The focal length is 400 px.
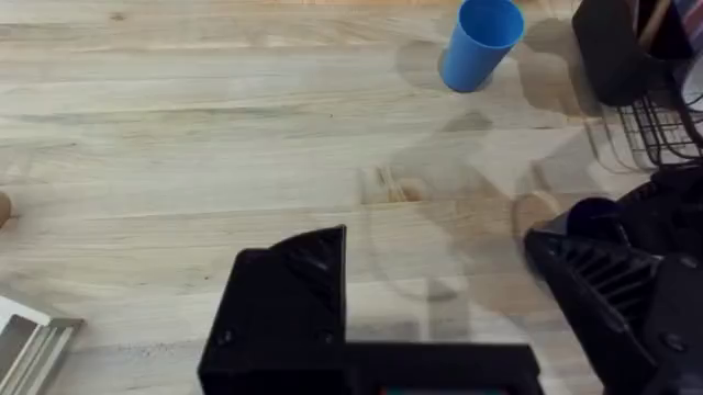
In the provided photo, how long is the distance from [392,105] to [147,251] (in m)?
0.345

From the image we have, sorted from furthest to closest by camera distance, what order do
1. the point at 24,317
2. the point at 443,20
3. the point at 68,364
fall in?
the point at 443,20, the point at 68,364, the point at 24,317

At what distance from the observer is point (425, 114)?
1.712ft

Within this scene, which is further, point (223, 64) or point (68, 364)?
point (223, 64)

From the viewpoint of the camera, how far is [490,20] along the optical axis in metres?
0.482

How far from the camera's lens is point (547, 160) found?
0.511 meters

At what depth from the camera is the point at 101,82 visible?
0.511 m

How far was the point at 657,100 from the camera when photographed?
545mm

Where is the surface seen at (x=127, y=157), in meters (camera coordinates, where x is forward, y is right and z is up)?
(0.482, -0.265, 0.053)

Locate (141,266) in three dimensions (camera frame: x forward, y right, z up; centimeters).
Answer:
(44.3, -23.0, -7.2)

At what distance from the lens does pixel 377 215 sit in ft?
1.560

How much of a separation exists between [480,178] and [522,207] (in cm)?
6.1

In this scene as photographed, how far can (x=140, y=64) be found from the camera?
0.522 meters

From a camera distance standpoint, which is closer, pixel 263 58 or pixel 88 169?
pixel 88 169

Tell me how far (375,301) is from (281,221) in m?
0.141

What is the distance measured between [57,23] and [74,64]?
0.071m

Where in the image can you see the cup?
(481,44)

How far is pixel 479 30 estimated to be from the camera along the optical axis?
0.499 meters
